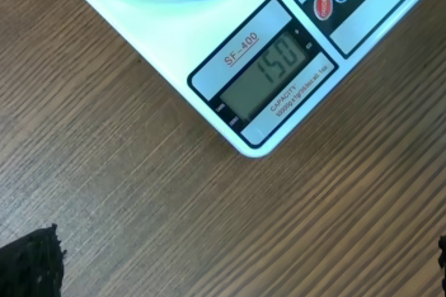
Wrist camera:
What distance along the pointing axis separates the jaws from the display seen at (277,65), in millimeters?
Around 144 mm to go.
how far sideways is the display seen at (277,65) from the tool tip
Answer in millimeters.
8 mm to the right to line up with the display seen at (277,65).
